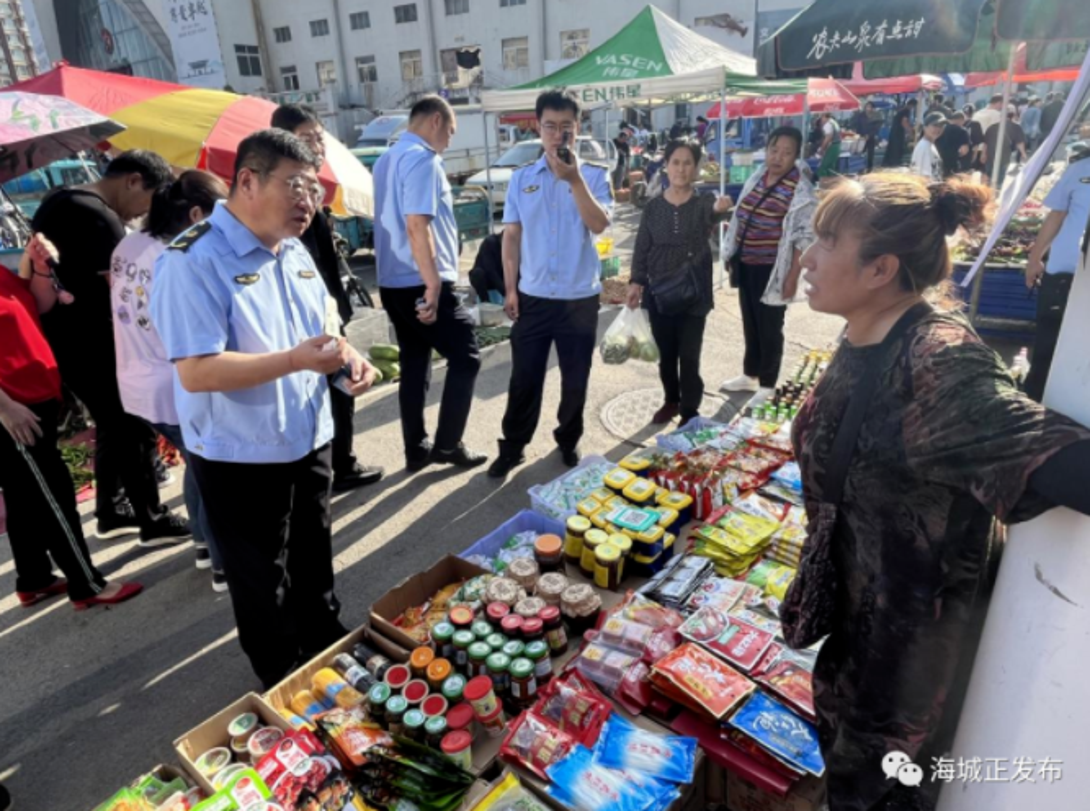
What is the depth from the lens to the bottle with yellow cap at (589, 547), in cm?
280.7
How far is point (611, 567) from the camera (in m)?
2.734
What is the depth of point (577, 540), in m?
2.902
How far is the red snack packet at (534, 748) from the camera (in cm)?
199.6
